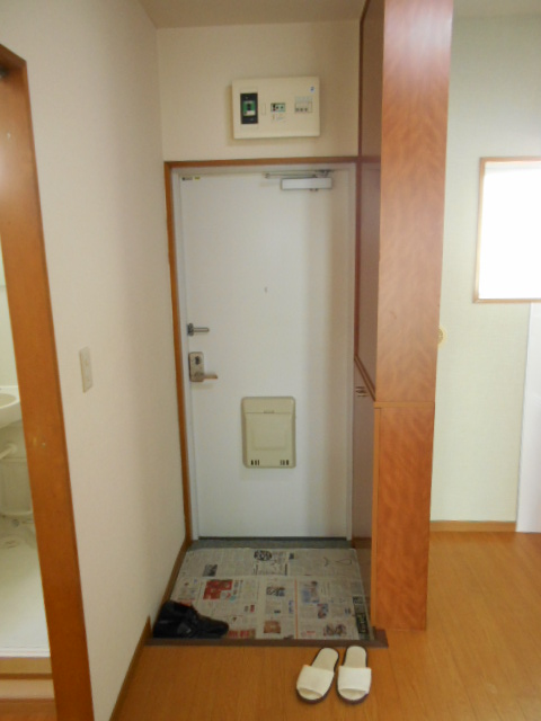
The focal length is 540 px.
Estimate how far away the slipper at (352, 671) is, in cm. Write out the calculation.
Opposite edges: (354, 645), (354, 703)
Real span across the view: about 20.3 cm
Span in pixels = 703 - 645 = 58 px
Depth = focal length * real span / span in pixels = 540 * 20.3 / 58 = 189.0 cm
